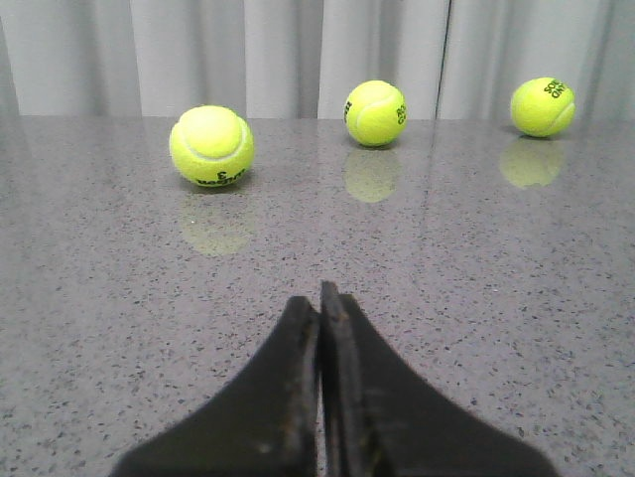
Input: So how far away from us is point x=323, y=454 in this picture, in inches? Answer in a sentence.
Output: It's roughly 7.0 inches from the lens.
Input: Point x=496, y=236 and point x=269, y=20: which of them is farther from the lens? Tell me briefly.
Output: Farther: point x=269, y=20
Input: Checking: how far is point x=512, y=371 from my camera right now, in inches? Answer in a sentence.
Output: It's roughly 8.6 inches from the lens.
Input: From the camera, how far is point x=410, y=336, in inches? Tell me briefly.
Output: 9.5 inches from the camera.
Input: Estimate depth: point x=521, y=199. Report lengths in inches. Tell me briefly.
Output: Looks like 15.8 inches.
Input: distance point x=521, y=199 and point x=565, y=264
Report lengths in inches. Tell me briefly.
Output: Somewhere around 4.3 inches.
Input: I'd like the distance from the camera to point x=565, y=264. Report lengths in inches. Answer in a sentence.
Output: The depth is 11.9 inches.
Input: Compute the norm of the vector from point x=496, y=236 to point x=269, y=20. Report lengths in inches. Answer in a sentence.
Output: They're about 15.9 inches apart.
